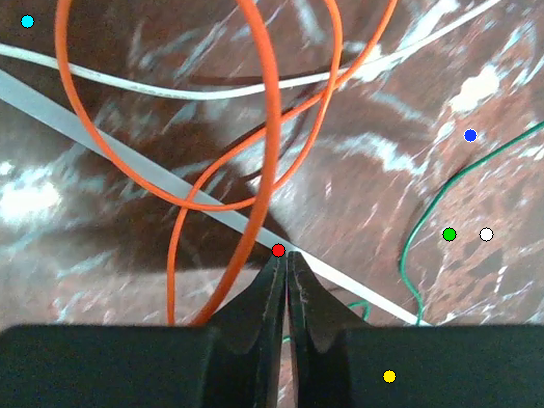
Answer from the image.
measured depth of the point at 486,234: 0.21 m
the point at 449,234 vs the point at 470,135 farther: the point at 449,234
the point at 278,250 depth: 0.14 m
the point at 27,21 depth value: 0.08 m
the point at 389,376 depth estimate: 0.03 m
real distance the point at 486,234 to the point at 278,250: 0.13 m
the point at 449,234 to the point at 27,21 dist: 0.18 m
